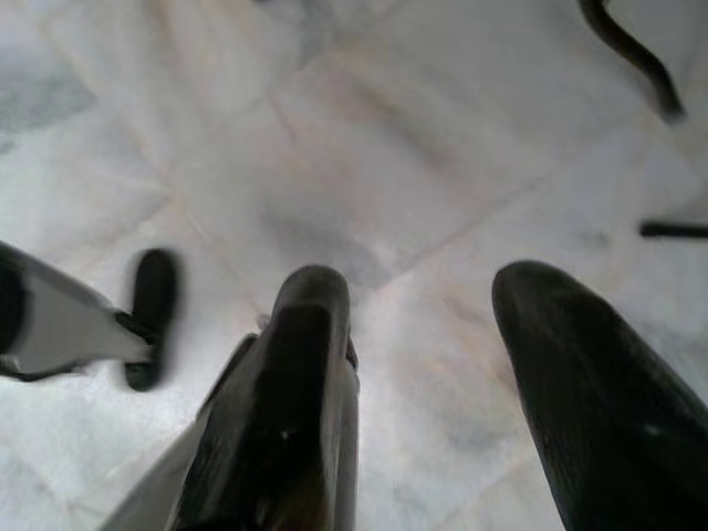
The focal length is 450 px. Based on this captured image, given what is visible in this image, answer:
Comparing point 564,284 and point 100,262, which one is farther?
point 100,262

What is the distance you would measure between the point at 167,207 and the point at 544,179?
0.529m

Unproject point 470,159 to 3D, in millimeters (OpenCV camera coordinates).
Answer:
(162, -141, 627)

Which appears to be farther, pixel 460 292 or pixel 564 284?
pixel 460 292

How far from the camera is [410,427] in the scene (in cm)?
62.3

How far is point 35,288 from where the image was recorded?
1.127 feet

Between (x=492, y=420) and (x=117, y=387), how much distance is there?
523 mm

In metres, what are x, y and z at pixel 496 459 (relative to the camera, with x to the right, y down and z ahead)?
(0.197, 0.278, 0.623)

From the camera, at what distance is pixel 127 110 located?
0.615m

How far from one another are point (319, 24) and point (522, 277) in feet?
2.061

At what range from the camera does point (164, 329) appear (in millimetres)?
615

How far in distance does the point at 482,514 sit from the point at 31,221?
74.8cm

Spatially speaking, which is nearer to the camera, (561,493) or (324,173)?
(561,493)

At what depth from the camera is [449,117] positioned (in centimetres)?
62.4

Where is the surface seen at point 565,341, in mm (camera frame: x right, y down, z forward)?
(33, 13, 70)

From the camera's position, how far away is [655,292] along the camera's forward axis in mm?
637

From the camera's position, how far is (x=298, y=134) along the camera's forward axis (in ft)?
2.034

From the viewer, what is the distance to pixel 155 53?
61.5 centimetres

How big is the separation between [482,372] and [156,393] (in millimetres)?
454

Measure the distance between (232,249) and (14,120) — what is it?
348 millimetres

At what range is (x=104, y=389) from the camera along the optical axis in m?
0.615
